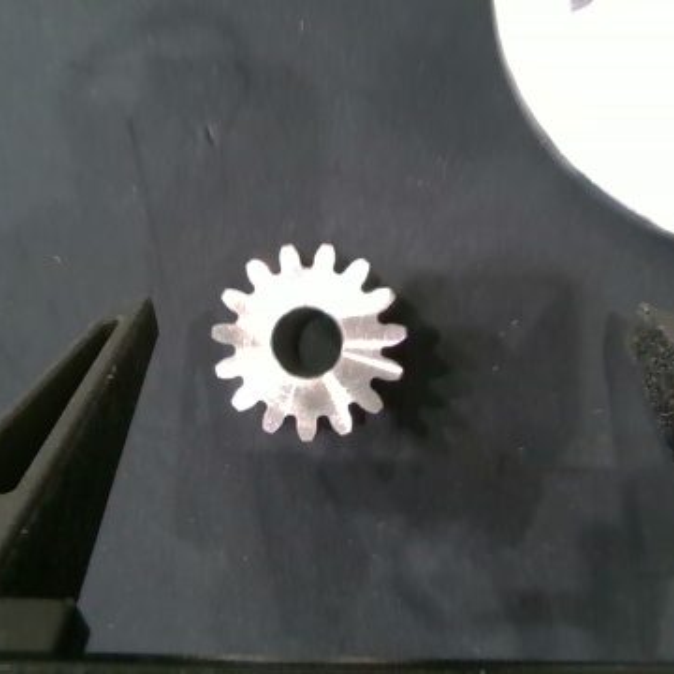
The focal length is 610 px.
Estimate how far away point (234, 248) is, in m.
0.16
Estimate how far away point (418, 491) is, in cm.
15.4
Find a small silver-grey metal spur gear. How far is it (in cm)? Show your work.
Pixel: (302, 293)
Opposite edges: (223, 343), (397, 343)
Apparent span = 397 - 223 = 174 px
True span ≈ 3.8 cm
Depth = focal length × true span / apparent span = 610 × 3.8 / 174 = 13.3 cm
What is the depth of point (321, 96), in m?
0.15
